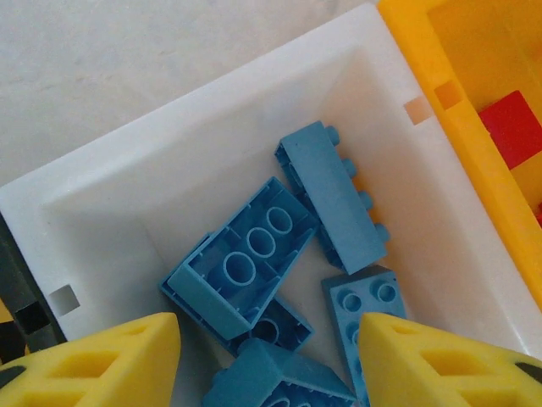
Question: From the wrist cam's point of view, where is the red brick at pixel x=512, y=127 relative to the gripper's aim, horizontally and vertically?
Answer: 4.6 inches to the right, 1.4 inches up

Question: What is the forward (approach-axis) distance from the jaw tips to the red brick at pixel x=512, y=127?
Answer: 3.5 inches

